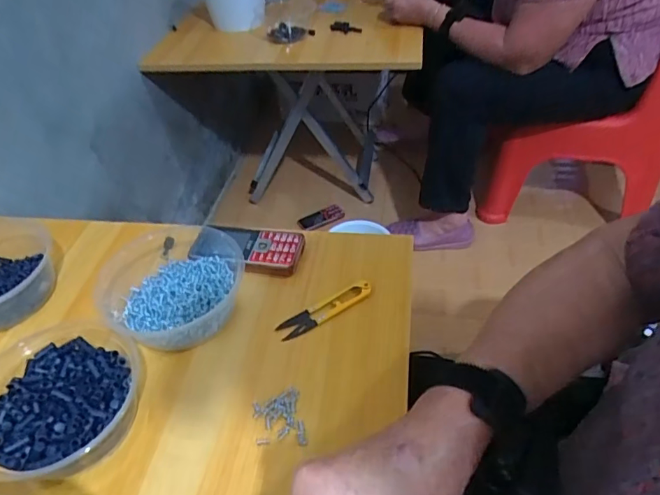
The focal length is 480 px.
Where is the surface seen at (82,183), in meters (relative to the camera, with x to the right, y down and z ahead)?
(-0.455, -0.117, 0.874)

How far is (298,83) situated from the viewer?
1.381m

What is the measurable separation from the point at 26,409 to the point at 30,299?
0.546ft

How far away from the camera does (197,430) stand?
0.410 m

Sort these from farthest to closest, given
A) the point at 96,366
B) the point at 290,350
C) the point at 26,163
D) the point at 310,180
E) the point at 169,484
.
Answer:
the point at 310,180 → the point at 26,163 → the point at 290,350 → the point at 96,366 → the point at 169,484

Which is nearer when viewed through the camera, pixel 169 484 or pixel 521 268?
pixel 169 484

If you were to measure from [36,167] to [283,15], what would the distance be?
0.622 meters

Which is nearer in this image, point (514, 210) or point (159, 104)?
point (159, 104)

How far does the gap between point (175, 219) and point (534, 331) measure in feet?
3.460

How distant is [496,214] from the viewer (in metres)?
1.326

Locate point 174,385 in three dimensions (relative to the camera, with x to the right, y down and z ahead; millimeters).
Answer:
(-145, 129, 444)

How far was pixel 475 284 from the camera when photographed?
3.883 feet

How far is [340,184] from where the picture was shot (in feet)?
5.097

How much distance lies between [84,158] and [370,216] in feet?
3.077

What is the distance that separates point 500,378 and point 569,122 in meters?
0.967

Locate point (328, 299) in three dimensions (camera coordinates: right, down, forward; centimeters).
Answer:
(-0.2, 5.4, 49.9)

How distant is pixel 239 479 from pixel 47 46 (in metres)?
0.738

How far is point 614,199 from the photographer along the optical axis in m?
1.392

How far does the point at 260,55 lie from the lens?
3.662ft

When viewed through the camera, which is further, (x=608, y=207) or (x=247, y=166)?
(x=247, y=166)

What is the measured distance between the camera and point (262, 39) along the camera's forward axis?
3.503ft

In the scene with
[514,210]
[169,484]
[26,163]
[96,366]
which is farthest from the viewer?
[514,210]

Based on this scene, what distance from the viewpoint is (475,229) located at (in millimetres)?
1291
